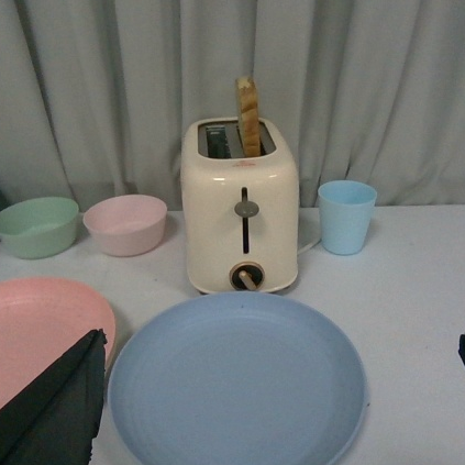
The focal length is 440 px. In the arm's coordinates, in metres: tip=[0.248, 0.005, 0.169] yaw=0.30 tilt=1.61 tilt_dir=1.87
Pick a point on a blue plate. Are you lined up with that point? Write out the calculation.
Blue plate: at (234, 388)
Going straight down, the gripper lands: below the picture
Gap right in the picture ≈ -0.012 m
Gap up in the picture ≈ 0.211 m
Picture right, in the arm's axes = (cos(yaw), sin(yaw)) = (cos(0.30), sin(0.30)) = (0.955, 0.296)
Picture up, in the arm's axes = (-sin(yaw), cos(yaw)) = (-0.296, 0.955)
Move = gap right · picture right + gap up · picture up = -0.012 · (0.955, 0.296) + 0.211 · (-0.296, 0.955) = (-0.074, 0.198) m
New position = tip + move = (0.248, 0.005) + (-0.074, 0.198) = (0.174, 0.203) m
Length of the move = √((-0.074)² + 0.198²) = 0.211 m
Lined up (within 0.02 m)? 0.211 ≥ 0.02, so no
